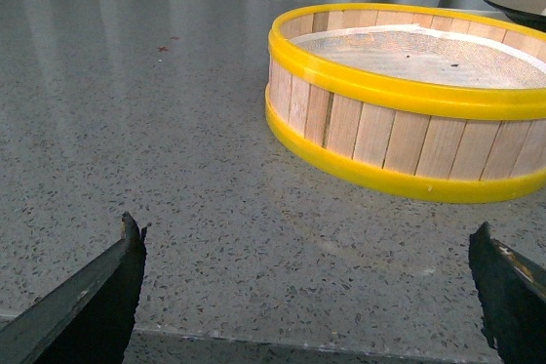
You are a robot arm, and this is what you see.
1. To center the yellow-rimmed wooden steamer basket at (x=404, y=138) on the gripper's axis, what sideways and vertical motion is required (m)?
0.063 metres to the right; 0.022 metres down.
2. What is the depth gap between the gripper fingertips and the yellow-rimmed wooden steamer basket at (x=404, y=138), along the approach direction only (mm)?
107 millimetres.
